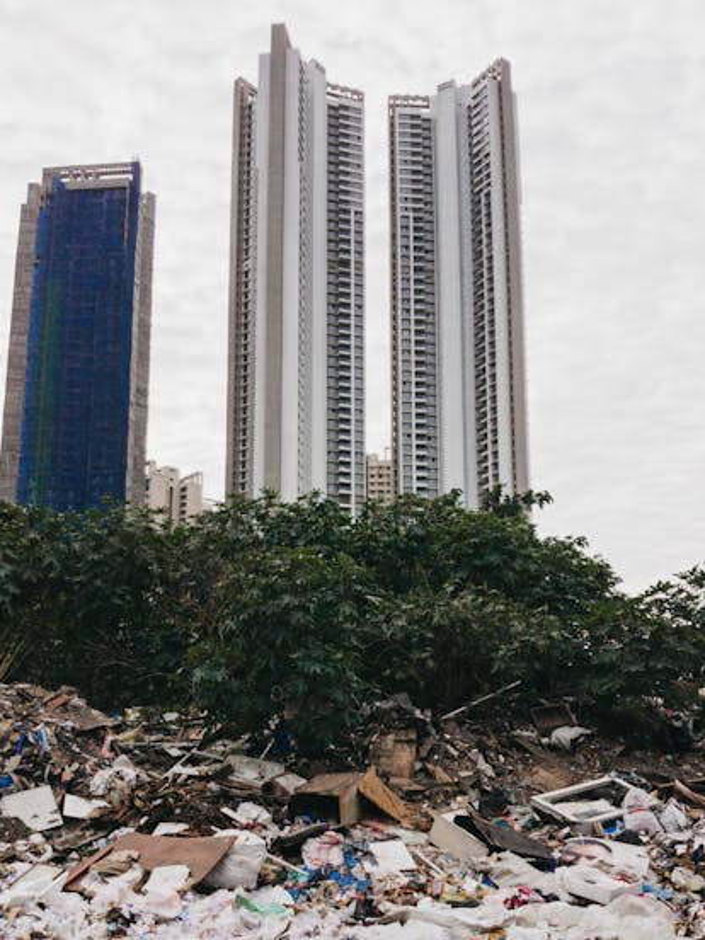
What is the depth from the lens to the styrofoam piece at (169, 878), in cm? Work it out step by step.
Opposite edges: (143, 885), (189, 881)
Real span across the line of sight ≈ 26.0 cm
Span in the image = √((189 − 143)² + (885 − 881)²) = 46 px
Focal length ≈ 770 px
Depth = focal length × real span / span in the image = 770 × 26.0 / 46 = 435.2 cm
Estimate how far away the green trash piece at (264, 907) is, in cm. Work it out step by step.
Opposite edges: (235, 902), (291, 914)
Real span across the line of sight ≈ 30.5 cm
Span in the image = √((291 − 235)² + (914 − 902)²) = 57 px
Depth = focal length × real span / span in the image = 770 × 30.5 / 57 = 412.0 cm
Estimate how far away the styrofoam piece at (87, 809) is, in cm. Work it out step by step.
Opposite edges: (63, 799), (107, 806)
Real span across the line of sight ≈ 32.4 cm
Span in the image = √((107 − 63)² + (806 − 799)²) = 45 px
Depth = focal length × real span / span in the image = 770 × 32.4 / 45 = 554.4 cm
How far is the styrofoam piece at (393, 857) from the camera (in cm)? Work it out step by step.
Opposite edges: (369, 844), (417, 869)
Real span across the line of sight ≈ 34.7 cm
Span in the image = √((417 − 369)² + (869 − 844)²) = 54 px
Depth = focal length × real span / span in the image = 770 × 34.7 / 54 = 494.8 cm
